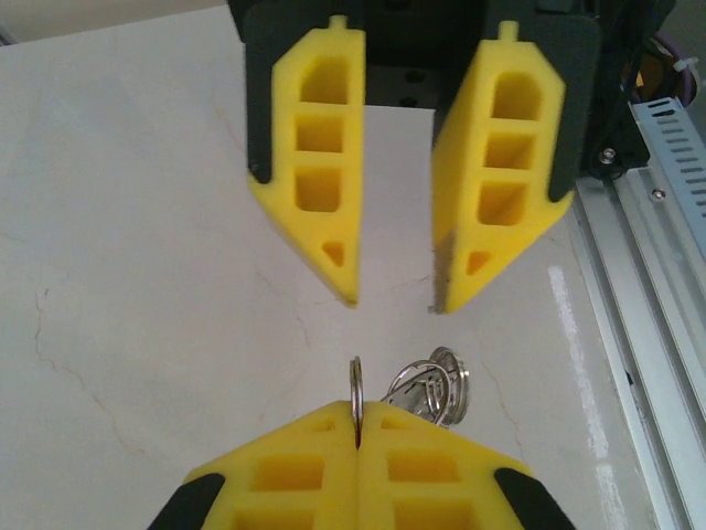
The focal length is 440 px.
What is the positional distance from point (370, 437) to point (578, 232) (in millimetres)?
336

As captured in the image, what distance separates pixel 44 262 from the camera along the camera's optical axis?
42.8 cm

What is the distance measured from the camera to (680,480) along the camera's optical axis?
0.27 meters

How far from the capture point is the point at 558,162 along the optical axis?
98 millimetres

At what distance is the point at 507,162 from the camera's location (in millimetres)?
106

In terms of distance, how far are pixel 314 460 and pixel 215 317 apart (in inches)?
12.56

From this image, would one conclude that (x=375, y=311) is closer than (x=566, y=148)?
No

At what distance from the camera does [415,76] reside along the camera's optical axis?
13.6cm

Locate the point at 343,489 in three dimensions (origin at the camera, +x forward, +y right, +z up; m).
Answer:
(0.061, -0.001, -0.032)

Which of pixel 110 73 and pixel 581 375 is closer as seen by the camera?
pixel 581 375

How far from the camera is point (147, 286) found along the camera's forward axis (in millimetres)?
395

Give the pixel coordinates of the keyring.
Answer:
(356,381)

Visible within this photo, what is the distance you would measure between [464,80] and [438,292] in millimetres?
55

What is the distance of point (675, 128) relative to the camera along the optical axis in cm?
37.9

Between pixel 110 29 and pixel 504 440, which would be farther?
pixel 110 29

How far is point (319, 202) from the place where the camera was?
108 mm

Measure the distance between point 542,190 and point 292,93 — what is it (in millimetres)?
60

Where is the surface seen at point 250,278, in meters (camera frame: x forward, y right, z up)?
(0.381, -0.090, -0.013)
